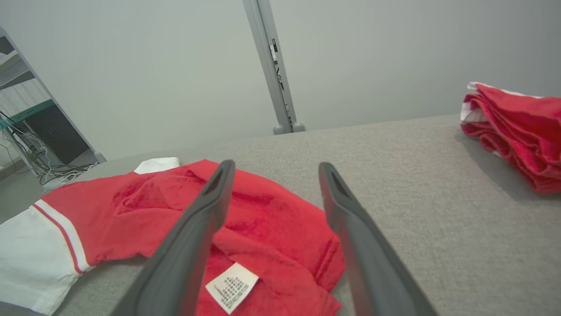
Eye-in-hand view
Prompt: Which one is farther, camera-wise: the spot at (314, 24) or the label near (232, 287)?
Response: the spot at (314, 24)

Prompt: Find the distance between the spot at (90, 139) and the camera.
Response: 1.057 meters

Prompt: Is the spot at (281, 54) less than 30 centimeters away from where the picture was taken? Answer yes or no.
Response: no

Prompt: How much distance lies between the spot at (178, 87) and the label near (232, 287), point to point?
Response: 0.756 meters

